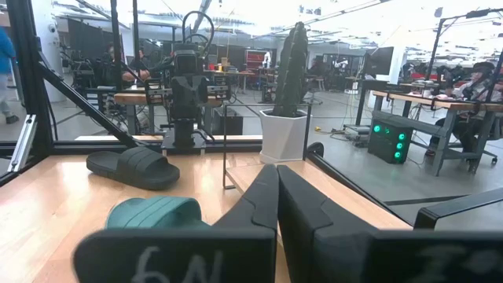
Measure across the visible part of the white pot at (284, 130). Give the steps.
Physical span ≈ 11.1 cm
Edge pixels: (262, 136), (304, 136)
Span in pixels = 304 - 262 = 42 px
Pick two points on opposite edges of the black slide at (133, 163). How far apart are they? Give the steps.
Physical span ≈ 8.3 cm
Edge pixels: (128, 184), (138, 147)
Span in pixels = sqrt((138 - 128)^2 + (184 - 147)^2) = 38 px
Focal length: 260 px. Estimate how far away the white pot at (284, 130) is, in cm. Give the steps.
Distance = focal length * physical span / span in pixels = 260 * 11.1 / 42 = 68.7 cm
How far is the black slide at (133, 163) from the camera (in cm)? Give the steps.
Distance = focal length * physical span / span in pixels = 260 * 8.3 / 38 = 56.8 cm
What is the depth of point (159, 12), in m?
4.176
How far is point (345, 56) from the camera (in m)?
4.924
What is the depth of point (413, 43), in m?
4.326
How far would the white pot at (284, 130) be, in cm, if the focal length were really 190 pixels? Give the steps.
Distance = focal length * physical span / span in pixels = 190 * 11.1 / 42 = 50.2 cm
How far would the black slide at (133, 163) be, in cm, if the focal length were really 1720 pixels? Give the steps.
Distance = focal length * physical span / span in pixels = 1720 * 8.3 / 38 = 375.7 cm
